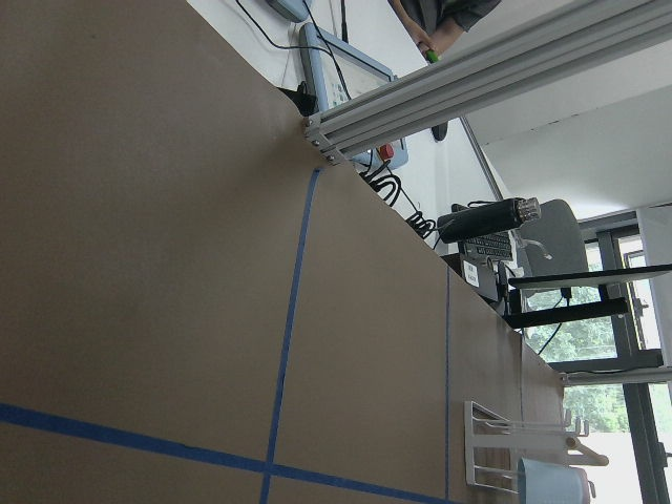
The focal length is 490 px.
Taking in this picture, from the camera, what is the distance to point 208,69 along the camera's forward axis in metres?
0.491

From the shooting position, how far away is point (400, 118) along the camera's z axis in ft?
1.815

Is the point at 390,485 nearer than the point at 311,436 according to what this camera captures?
No

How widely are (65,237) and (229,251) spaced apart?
0.502 feet

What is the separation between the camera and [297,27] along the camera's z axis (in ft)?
2.729

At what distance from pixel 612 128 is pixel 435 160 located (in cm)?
149.4

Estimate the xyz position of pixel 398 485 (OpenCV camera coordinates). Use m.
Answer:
(0.079, 0.296, 0.627)

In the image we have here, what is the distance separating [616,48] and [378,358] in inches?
17.05

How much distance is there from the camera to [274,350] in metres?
0.491

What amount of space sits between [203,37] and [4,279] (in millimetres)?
312

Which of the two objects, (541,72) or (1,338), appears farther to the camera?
(541,72)

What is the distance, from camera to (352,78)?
905 mm

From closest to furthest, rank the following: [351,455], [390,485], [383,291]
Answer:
1. [351,455]
2. [390,485]
3. [383,291]

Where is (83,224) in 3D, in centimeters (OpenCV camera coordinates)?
(-18.4, -2.2, 35.4)

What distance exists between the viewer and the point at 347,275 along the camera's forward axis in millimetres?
625

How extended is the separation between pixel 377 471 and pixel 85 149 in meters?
0.475

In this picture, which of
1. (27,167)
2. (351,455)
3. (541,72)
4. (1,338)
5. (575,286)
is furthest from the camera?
(575,286)

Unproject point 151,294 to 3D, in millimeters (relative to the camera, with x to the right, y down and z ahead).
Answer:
(-147, 32, 389)

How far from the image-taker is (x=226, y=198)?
1.565 ft

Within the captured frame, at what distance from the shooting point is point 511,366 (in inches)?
43.57

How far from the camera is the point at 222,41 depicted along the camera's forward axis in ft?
1.690

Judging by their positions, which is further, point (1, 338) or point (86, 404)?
point (86, 404)

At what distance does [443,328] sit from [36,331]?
651 millimetres
